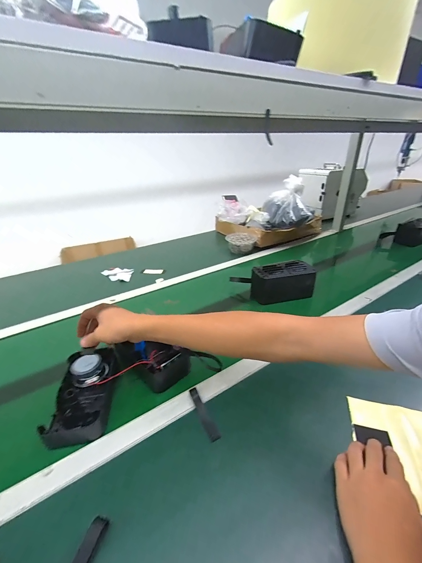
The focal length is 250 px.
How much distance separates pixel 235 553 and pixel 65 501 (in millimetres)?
226

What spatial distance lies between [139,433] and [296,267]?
0.571 meters

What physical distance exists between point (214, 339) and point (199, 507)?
0.698 feet

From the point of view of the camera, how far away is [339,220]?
141.9 cm

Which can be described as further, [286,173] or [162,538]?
[286,173]

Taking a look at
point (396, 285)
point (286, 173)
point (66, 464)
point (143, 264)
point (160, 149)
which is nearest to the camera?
point (66, 464)

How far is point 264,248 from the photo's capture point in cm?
108.2

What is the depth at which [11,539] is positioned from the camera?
297 mm

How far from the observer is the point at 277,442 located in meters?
0.394

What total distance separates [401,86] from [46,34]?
57.8 cm

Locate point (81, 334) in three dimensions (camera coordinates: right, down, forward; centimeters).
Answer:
(-24.2, 10.0, 46.4)

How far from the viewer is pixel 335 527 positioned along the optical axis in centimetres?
30.2

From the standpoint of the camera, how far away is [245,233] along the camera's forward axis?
1.118 metres

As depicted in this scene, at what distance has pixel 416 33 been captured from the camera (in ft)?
4.350

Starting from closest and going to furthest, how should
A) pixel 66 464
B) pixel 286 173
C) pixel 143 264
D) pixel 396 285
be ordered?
pixel 66 464, pixel 396 285, pixel 143 264, pixel 286 173

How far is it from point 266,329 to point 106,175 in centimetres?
223.3

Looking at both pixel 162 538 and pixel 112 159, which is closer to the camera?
pixel 162 538

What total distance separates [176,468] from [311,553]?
185 mm

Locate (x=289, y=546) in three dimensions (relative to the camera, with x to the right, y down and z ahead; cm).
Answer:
(9.1, 30.8, 28.8)

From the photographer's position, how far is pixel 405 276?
822 millimetres

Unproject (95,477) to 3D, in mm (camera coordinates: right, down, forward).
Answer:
(-164, 278, 351)

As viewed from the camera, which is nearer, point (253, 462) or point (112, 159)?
point (253, 462)

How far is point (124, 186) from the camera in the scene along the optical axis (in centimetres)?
223.8
